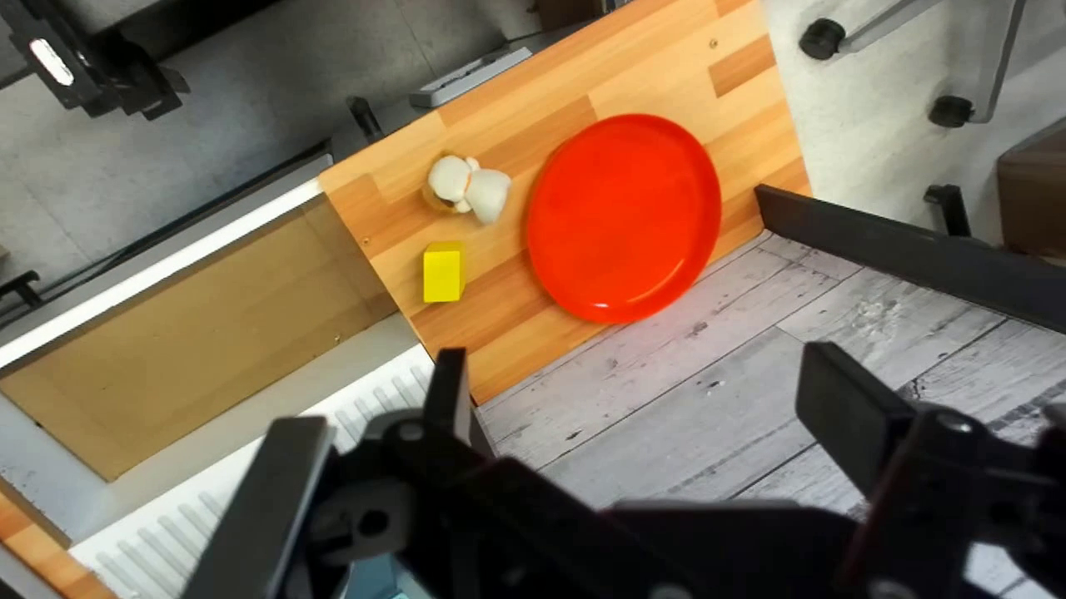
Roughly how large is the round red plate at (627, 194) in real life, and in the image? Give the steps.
Real size ≈ 17.7 cm
Edges: (624, 115), (624, 321)
Apparent size = 321 − 115 = 206 px
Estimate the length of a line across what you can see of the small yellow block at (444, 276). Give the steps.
Real size ≈ 4.5 cm
Edges: (443, 242), (445, 301)
Apparent size = √((445 − 443)² + (301 − 242)²) = 59 px
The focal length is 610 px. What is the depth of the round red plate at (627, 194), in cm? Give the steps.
Depth = focal length × real size ÷ apparent size = 610 × 17.7 ÷ 206 = 52.4 cm
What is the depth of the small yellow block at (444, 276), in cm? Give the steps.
Depth = focal length × real size ÷ apparent size = 610 × 4.5 ÷ 59 = 46.5 cm
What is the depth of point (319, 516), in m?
0.098
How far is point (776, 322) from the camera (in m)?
0.471
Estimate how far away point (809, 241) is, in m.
0.518
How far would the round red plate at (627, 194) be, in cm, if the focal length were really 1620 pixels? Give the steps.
Depth = focal length × real size ÷ apparent size = 1620 × 17.7 ÷ 206 = 139.2 cm
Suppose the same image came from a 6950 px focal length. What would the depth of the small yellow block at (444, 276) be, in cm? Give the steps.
Depth = focal length × real size ÷ apparent size = 6950 × 4.5 ÷ 59 = 530.1 cm
